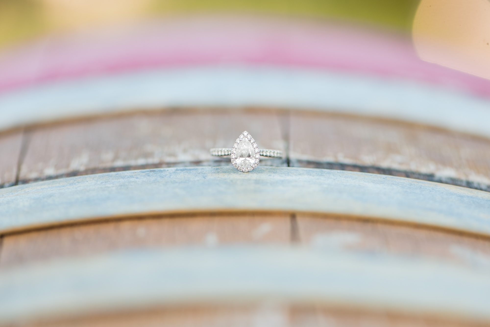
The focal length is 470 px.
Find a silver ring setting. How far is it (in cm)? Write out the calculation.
Pixel: (245, 152)
Endpoints: (209, 151), (281, 154)
Size in the image = √((281 - 209)² + (154 - 151)²) = 72 px
True size ≈ 2.0 cm
Distance from the camera = focal length · true size / size in the image = 470 · 2.0 / 72 = 13.1 cm
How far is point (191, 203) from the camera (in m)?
0.11
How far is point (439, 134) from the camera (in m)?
0.15
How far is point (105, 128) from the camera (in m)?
0.14
